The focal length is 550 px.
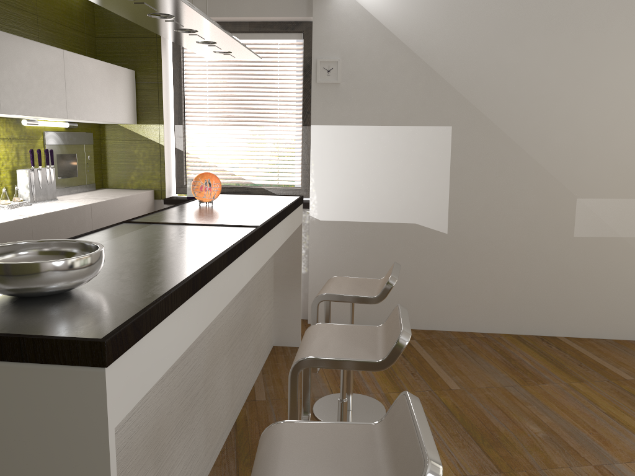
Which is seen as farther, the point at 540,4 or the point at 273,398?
the point at 540,4

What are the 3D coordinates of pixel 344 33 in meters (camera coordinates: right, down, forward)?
(0.21, -1.56, 4.21)

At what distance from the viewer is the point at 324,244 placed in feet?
14.8

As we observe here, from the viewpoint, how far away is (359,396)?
10.8 feet

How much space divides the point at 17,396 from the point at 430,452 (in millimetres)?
865

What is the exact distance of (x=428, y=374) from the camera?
12.0 feet

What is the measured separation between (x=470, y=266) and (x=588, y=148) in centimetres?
125

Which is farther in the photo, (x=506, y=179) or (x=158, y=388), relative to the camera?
(x=506, y=179)

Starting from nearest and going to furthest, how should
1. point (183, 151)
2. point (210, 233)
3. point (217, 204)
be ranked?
1. point (210, 233)
2. point (217, 204)
3. point (183, 151)

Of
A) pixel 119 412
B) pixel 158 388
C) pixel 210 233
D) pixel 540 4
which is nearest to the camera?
pixel 119 412

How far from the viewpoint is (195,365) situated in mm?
2279

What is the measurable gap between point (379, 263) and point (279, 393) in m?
1.54

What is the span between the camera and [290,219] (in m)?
3.39

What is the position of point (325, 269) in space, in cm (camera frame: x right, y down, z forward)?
(7, 26, 454)

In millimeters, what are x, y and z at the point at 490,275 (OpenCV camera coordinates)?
(1384, 301, 4407)

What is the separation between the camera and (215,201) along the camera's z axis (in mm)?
3516

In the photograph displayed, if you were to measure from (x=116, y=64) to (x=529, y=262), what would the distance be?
12.2ft

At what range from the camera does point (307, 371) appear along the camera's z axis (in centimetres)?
243

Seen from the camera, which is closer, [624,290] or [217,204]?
[217,204]

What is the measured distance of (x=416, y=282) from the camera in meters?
4.48

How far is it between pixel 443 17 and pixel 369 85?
73 cm

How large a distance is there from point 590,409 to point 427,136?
221 cm

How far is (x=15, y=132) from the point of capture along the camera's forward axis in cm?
356
